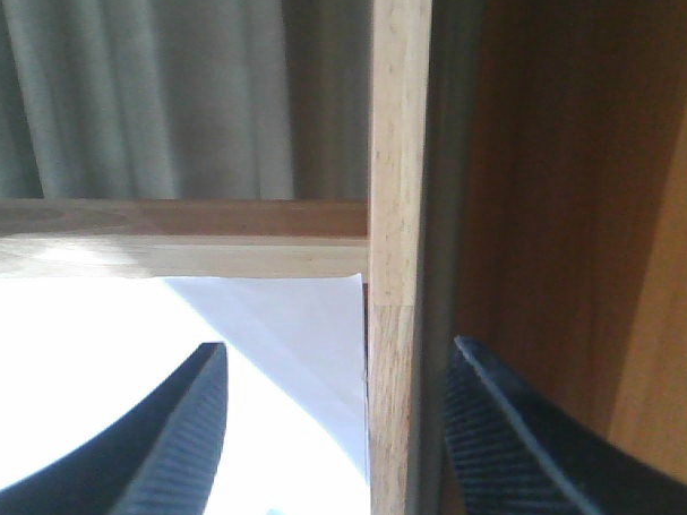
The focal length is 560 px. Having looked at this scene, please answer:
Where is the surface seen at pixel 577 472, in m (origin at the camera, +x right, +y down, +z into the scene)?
(0.029, 0.027, 0.073)

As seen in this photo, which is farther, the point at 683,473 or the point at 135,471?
the point at 683,473

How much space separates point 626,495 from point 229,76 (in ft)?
1.825

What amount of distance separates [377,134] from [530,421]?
3.86 inches

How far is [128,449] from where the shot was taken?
0.079 meters

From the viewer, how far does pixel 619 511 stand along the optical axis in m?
0.063

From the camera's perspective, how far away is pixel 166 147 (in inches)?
23.09

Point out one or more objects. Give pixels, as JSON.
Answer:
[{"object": "paper", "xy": [281, 327]}]

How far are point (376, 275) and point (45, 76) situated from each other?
1.689 ft

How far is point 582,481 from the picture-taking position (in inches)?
2.77

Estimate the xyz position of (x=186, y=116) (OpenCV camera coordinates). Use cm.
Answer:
(-16.2, -14.6, 57.7)

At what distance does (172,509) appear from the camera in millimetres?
86

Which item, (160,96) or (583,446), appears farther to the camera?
(160,96)

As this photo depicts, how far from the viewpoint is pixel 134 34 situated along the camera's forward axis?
0.541 metres

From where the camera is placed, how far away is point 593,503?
65 millimetres

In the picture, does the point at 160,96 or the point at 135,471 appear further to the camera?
the point at 160,96

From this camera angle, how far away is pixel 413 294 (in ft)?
0.616

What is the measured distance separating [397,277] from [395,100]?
0.058 meters
